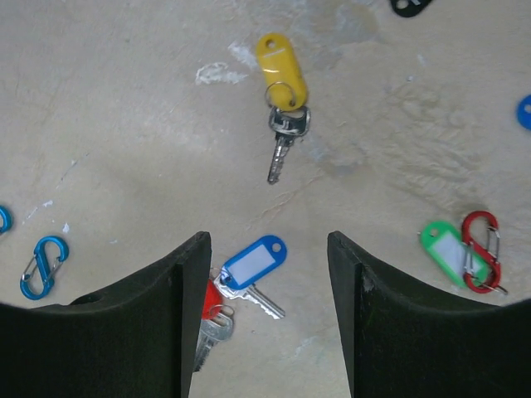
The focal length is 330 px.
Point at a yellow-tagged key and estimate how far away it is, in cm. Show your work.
Pixel: (286, 94)
Opposite edges: (267, 34), (292, 110)
Size in the image = √((292 − 267)² + (110 − 34)²) = 80 px
Real size ≈ 5.0 cm
Depth = focal length × real size ÷ size in the image = 330 × 5.0 ÷ 80 = 20.6 cm
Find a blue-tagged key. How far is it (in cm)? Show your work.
Pixel: (255, 261)
Opposite edges: (223, 283), (283, 243)
Size in the image = √((283 − 223)² + (283 − 243)²) = 72 px
Real size ≈ 4.9 cm
Depth = focal length × real size ÷ size in the image = 330 × 4.9 ÷ 72 = 22.5 cm
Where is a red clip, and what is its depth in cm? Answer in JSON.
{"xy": [491, 283], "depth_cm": 20.0}
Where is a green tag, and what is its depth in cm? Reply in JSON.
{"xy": [441, 240], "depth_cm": 20.2}
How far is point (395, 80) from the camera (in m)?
0.198
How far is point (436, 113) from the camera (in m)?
0.197
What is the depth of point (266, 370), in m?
0.229
